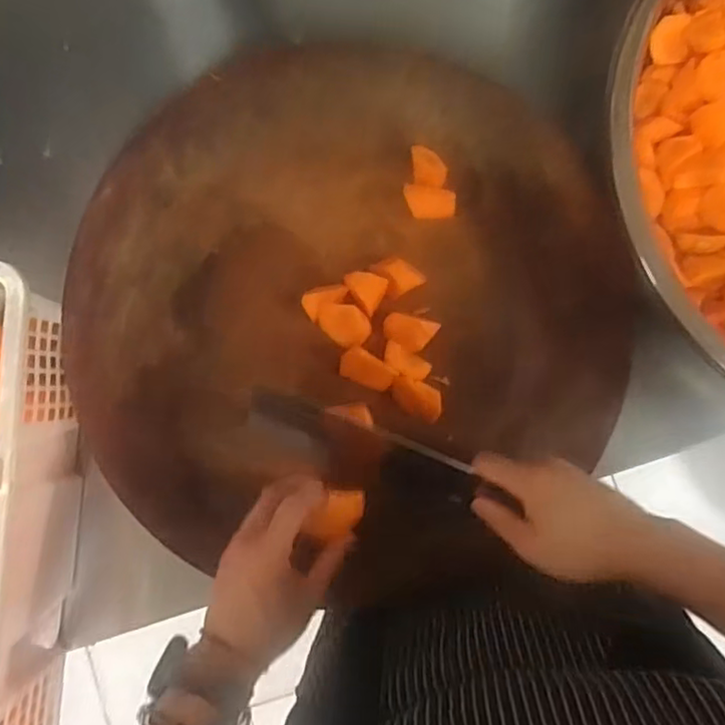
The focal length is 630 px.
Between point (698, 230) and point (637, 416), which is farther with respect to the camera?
point (637, 416)

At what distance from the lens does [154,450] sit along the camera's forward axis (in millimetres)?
535

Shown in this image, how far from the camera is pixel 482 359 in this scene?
0.534m

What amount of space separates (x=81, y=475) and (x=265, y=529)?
26.6 cm

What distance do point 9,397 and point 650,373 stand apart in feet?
1.925

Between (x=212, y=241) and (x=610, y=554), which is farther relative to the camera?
(x=212, y=241)

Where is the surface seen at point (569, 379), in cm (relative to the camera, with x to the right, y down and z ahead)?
(17.5, 1.4, 53.2)

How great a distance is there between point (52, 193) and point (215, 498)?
14.92 inches

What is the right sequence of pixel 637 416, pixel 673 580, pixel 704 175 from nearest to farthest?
pixel 673 580 < pixel 704 175 < pixel 637 416

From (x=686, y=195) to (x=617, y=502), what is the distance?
279mm

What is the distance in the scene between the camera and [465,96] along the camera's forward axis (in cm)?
54.7

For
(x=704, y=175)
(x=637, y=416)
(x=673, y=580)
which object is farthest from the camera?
(x=637, y=416)

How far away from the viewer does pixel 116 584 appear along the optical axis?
0.664 meters

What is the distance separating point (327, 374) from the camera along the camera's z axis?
0.541 m

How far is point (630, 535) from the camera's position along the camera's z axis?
40.3cm

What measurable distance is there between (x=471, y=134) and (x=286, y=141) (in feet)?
0.535

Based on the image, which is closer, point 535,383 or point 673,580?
point 673,580

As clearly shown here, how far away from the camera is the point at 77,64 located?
64.9 centimetres

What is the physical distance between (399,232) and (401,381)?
0.132m

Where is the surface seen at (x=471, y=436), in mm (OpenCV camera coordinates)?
(92, 63, 530)

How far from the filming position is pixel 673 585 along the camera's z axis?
1.260 feet

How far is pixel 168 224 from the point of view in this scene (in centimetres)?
55.3

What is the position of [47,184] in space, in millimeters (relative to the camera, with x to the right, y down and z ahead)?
(-331, -188, 659)
